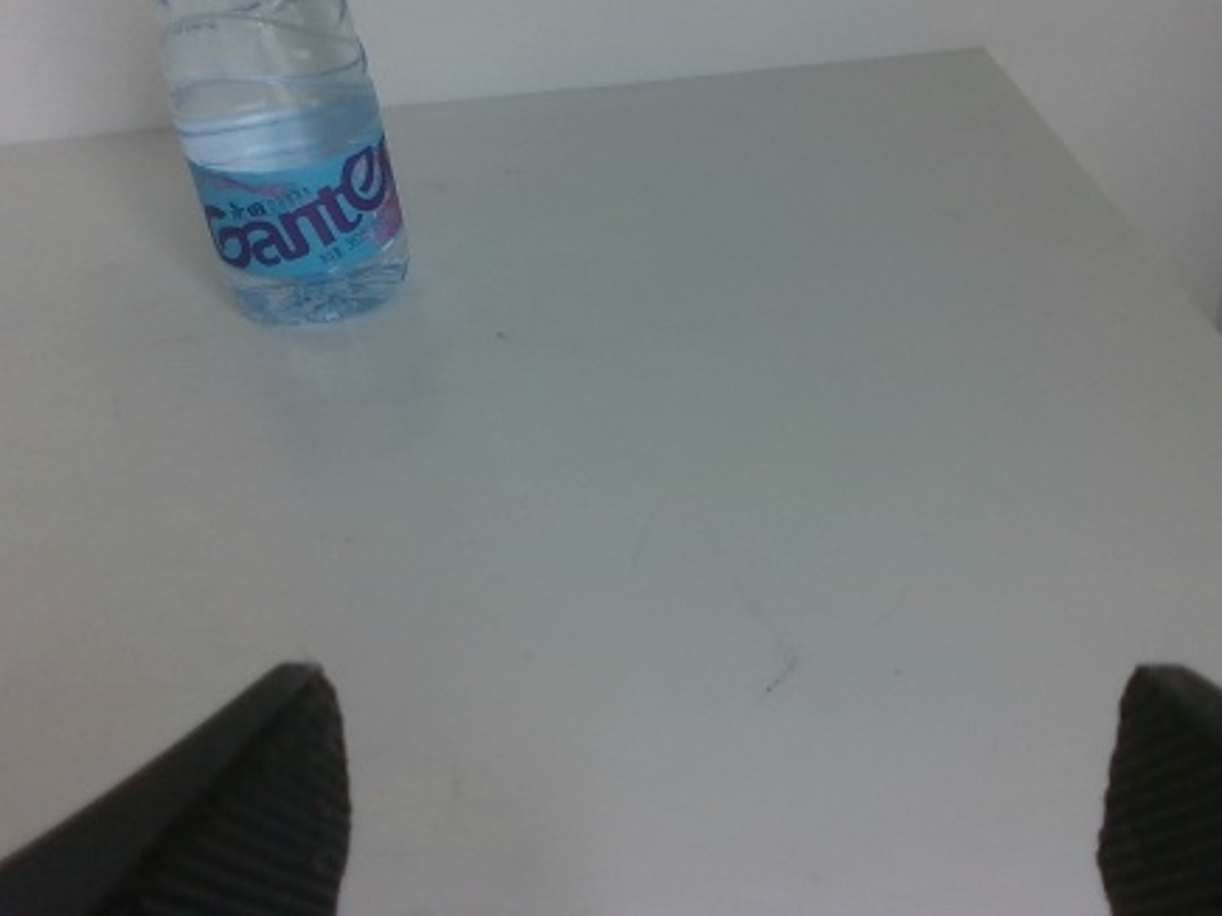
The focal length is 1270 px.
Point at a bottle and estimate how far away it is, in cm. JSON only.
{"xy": [265, 71], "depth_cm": 40.8}
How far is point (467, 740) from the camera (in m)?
0.30
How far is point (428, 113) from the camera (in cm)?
63.4
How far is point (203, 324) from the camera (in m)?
0.47
